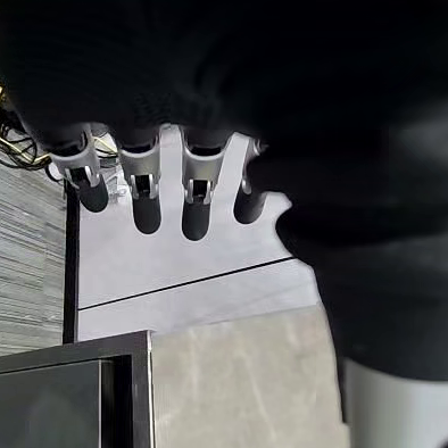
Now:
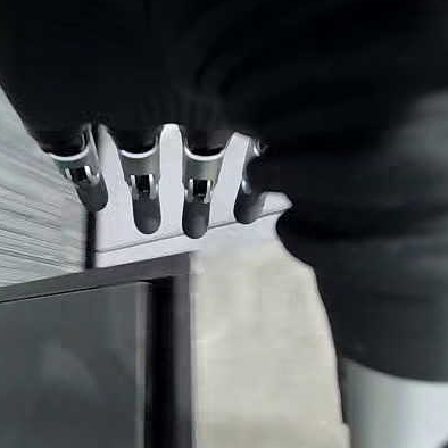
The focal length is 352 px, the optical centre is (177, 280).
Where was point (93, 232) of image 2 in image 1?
[75, 288]
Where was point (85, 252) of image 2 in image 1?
[65, 310]
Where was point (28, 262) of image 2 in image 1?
[5, 323]
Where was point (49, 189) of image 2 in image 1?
[29, 250]
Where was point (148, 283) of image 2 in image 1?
[108, 361]
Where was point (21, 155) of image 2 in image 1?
[0, 219]
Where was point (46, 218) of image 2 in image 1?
[24, 278]
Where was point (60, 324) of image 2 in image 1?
[23, 402]
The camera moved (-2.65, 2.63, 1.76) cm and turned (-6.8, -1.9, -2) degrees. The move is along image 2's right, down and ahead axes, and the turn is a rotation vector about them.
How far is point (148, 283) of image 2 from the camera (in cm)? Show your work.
Same point in image 1: (108, 361)
Lens distortion: small
Corrected for the turn = (108, 361) rotated by (6.8, 1.9, 2) degrees = (119, 315)
Shift in y = 315 − 283 = 32 px
Pixels from centre = 315 − 280 = 35 px
Depth = (focal length × move down − pixels from centre × move ahead) ÷ shift = (352 × 2.63 − 35 × 1.76) ÷ 32 = (925.76 − 61.6) ÷ 32 = 864.16 ÷ 32 = 27.0 cm
